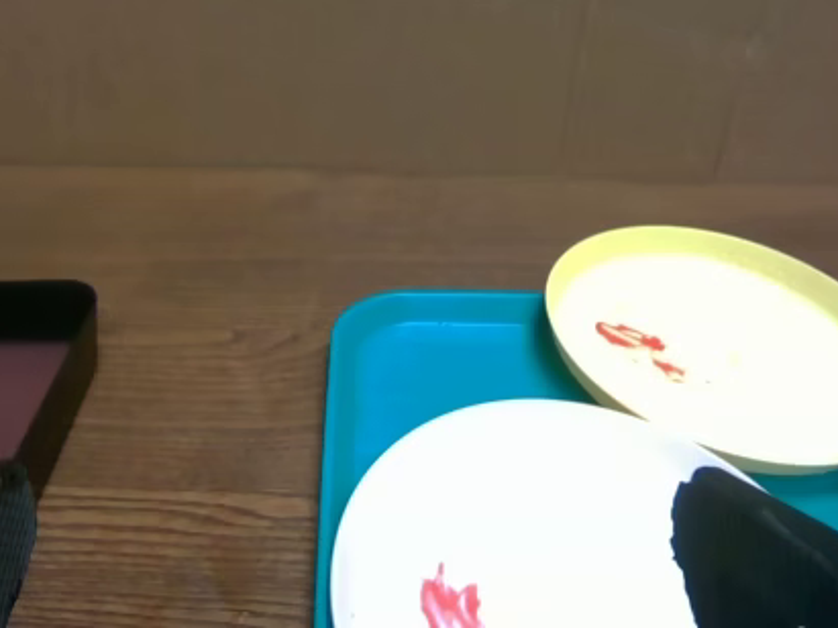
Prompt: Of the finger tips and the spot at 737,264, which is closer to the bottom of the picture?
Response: the finger tips

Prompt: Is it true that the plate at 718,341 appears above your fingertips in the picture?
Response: yes

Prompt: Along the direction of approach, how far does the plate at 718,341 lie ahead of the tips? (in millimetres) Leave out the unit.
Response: 249

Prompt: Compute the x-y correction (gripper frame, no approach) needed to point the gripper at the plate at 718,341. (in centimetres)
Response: right: 20.7; down: 13.4

